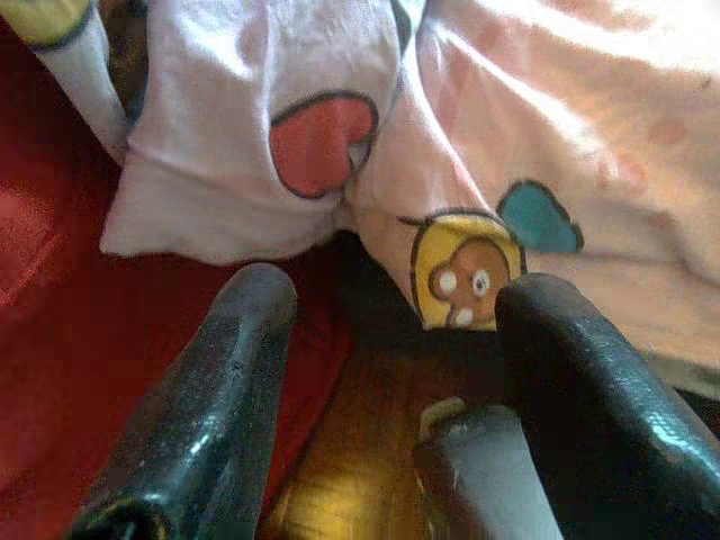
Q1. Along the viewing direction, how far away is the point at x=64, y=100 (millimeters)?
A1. About 182 mm.

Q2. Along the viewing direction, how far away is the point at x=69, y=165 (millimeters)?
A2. About 194 mm.

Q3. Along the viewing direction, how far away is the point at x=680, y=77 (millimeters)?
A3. About 198 mm.

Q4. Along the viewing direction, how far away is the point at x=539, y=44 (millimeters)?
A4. About 215 mm.

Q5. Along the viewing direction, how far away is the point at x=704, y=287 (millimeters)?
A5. About 225 mm.

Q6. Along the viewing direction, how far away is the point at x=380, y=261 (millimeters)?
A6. About 268 mm.

